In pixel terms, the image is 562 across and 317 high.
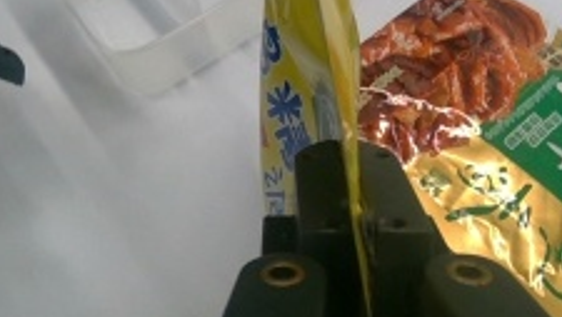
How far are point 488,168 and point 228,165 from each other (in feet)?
0.47

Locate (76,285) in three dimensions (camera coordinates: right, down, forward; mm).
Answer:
(-109, 68, 291)

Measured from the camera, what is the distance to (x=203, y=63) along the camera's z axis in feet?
1.15

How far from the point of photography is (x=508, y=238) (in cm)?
27.1

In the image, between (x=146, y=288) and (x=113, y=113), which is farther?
(x=113, y=113)

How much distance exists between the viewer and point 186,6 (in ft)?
1.28

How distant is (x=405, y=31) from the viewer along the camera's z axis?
1.151 ft

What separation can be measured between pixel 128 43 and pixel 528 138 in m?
0.27

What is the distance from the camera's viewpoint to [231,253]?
291mm

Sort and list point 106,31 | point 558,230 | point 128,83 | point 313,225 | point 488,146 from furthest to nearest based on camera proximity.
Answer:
point 106,31
point 128,83
point 488,146
point 558,230
point 313,225

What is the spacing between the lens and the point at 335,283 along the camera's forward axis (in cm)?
8.0

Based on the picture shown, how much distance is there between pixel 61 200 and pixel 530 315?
0.30 meters

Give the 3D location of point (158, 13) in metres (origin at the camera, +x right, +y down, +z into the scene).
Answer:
(-0.087, -0.104, 0.390)

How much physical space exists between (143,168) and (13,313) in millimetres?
102

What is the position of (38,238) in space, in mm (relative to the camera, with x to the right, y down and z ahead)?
(-136, 45, 308)

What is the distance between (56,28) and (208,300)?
237mm

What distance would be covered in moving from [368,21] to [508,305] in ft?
1.06

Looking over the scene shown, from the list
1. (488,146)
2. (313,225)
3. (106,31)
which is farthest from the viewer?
(106,31)

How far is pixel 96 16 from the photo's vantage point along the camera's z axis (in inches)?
15.53

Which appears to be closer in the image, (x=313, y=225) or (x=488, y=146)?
(x=313, y=225)

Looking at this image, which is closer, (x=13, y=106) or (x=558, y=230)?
(x=558, y=230)

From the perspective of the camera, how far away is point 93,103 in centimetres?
35.3

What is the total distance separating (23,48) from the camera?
15.19 inches
